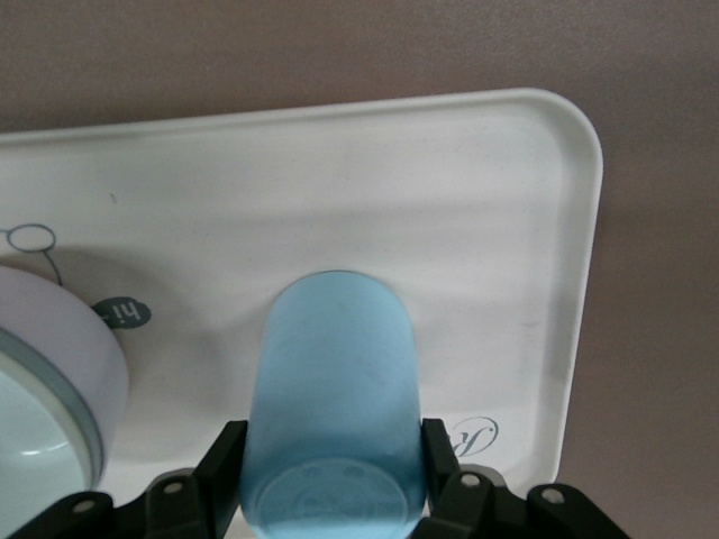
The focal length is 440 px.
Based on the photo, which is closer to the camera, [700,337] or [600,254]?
[600,254]

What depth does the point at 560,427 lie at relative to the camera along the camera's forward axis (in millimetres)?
226

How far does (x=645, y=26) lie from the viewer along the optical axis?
0.500 feet

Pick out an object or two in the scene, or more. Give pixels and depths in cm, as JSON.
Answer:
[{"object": "white round dish", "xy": [45, 382], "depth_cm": 13.9}, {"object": "white tray", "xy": [449, 191], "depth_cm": 17.2}, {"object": "light blue cup", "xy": [335, 382], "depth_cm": 13.4}]

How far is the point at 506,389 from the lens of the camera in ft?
0.704

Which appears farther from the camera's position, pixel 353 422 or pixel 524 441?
pixel 524 441

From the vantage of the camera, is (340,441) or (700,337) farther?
(700,337)

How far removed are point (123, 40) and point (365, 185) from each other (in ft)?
0.320

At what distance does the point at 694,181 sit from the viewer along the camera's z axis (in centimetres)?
17.7

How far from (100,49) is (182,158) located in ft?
0.142

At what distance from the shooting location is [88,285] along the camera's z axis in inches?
7.19

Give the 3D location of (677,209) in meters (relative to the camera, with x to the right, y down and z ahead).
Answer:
(0.133, -0.027, 0.182)

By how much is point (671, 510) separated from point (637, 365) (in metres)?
0.118

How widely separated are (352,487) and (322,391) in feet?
0.092

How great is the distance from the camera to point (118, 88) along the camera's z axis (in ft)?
0.505

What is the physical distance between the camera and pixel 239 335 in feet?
0.641

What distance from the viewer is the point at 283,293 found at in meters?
0.185

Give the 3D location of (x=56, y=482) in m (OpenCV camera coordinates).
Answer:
(-0.133, 0.090, 0.187)
